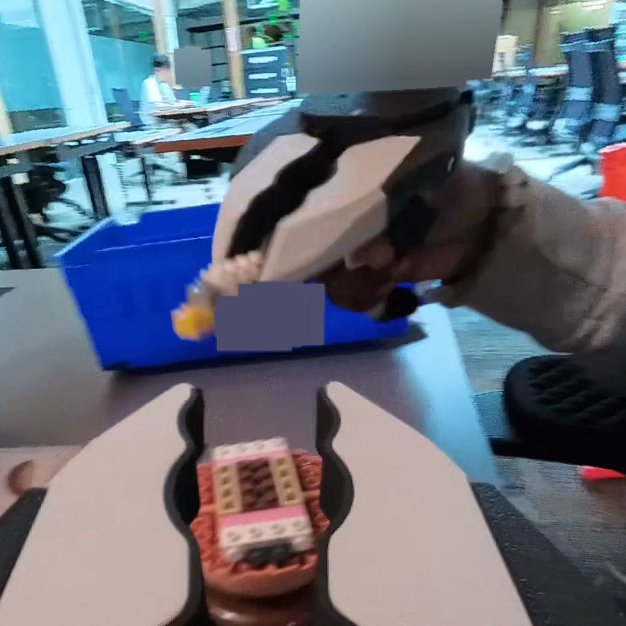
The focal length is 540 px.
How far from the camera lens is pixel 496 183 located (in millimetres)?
306

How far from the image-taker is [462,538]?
8.0 cm

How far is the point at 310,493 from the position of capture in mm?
211

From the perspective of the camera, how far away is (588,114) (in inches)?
159.10

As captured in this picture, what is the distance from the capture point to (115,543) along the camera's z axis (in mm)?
74

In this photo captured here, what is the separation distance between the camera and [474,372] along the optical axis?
6.251 ft

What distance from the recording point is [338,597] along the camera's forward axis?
0.221ft

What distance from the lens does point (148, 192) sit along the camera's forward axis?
5.061 meters
